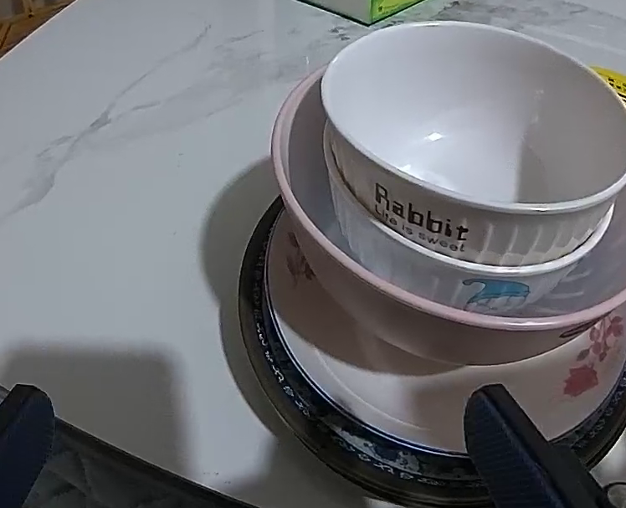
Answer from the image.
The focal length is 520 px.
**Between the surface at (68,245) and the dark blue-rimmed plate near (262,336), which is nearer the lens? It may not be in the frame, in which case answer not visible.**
dark blue-rimmed plate near (262,336)

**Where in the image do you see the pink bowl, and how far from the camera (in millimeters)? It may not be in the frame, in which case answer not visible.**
(463,320), 131 mm

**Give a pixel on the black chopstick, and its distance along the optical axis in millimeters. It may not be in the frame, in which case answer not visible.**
not visible

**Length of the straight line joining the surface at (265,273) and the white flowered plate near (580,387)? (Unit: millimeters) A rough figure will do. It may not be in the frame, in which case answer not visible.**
144

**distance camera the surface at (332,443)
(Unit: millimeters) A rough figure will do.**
181

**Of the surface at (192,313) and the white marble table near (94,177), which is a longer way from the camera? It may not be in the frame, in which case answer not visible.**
white marble table near (94,177)

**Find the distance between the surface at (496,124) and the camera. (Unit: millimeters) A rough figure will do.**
209

